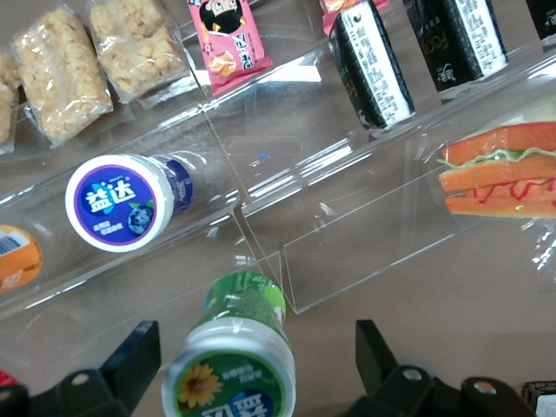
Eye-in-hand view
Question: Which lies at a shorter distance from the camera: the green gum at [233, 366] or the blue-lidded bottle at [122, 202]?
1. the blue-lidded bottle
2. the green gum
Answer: 2

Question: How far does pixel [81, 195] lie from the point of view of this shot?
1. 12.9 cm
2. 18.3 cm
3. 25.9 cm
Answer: 2

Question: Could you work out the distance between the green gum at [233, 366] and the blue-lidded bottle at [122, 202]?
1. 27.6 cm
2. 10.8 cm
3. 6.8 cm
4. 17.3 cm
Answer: 2

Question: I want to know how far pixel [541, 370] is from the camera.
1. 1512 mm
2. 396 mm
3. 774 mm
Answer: 2

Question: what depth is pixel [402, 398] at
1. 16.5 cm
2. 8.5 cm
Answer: 2

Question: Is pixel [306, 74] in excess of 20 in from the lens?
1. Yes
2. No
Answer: 2

